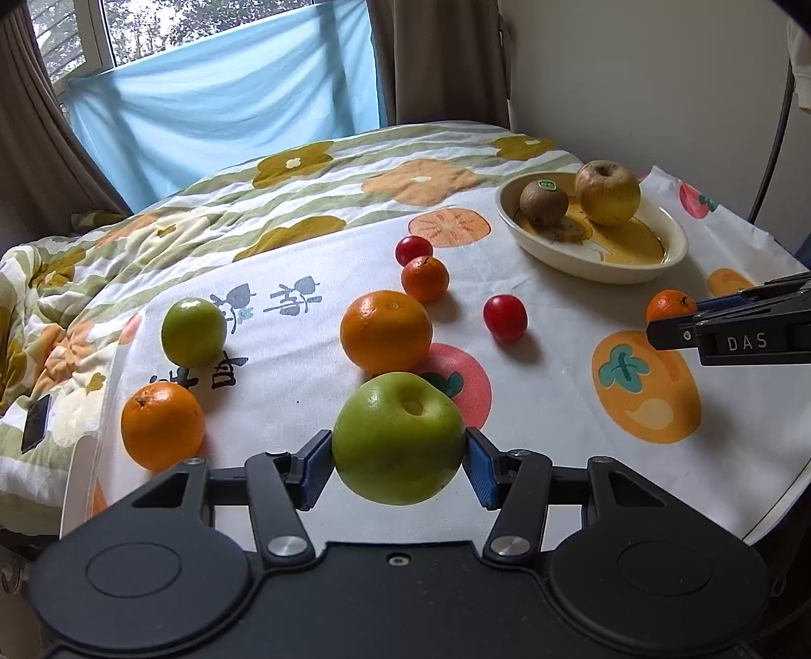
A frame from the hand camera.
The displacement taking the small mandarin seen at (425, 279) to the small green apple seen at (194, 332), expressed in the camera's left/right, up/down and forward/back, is 17.2 cm to the left, 4.0 cm down and 2.7 cm back.
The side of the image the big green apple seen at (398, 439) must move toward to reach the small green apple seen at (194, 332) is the left.
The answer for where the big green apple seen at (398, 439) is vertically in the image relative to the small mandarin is down.
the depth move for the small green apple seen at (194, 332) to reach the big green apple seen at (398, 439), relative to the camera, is closer
